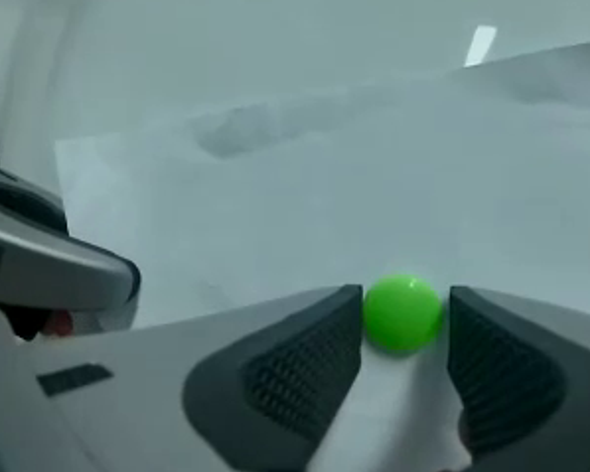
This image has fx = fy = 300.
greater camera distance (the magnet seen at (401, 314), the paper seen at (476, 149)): The magnet.
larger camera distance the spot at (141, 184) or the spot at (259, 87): The spot at (141, 184).
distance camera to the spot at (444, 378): 11.5 cm.
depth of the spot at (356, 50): 10.4 cm.
